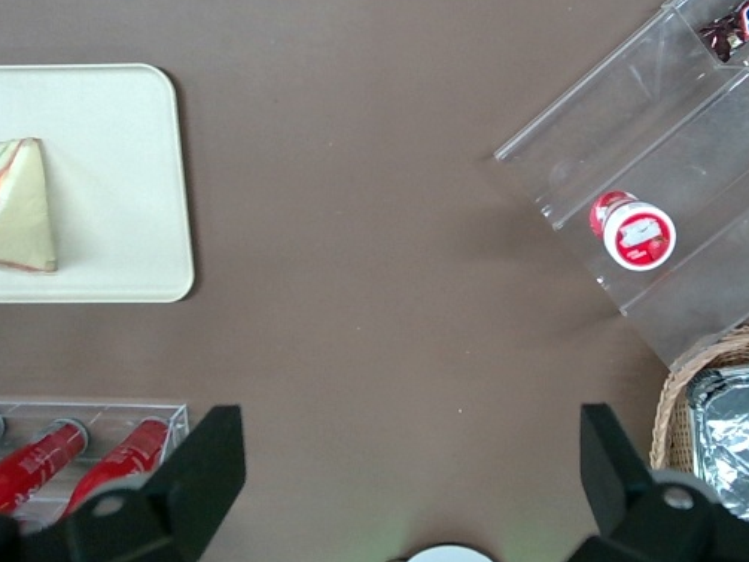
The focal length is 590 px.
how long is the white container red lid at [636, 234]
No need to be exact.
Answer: 0.07 m.
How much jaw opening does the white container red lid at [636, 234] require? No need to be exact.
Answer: 0.05 m.
